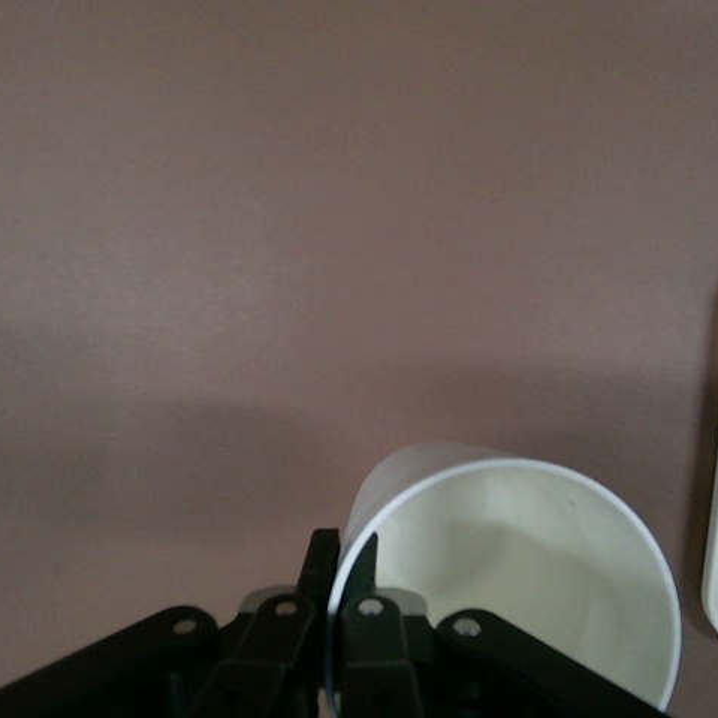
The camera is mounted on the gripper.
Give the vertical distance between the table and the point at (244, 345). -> It's 0.0 cm up.
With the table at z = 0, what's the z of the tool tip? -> The tips are 15.6 cm up.
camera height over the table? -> The camera is at 31.8 cm.
